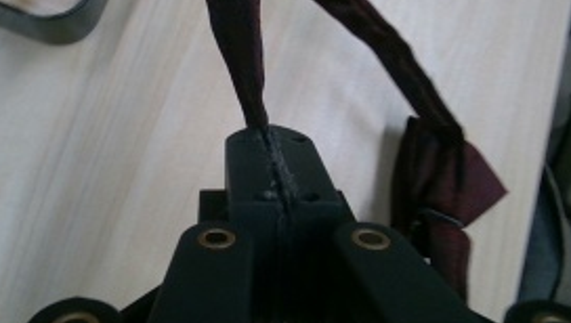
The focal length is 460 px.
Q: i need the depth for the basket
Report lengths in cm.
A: not in frame
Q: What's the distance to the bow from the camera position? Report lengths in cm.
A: 20.1
